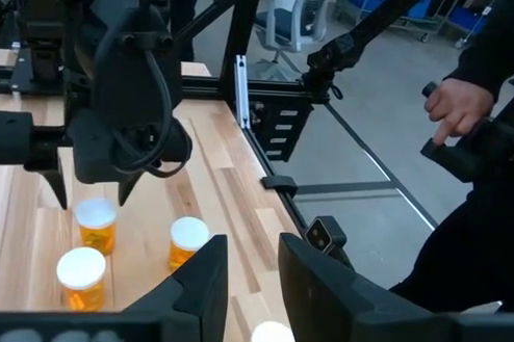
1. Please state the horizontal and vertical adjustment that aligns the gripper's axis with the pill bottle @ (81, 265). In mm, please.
153 to the left / 128 down
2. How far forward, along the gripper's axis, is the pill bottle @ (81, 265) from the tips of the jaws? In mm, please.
189
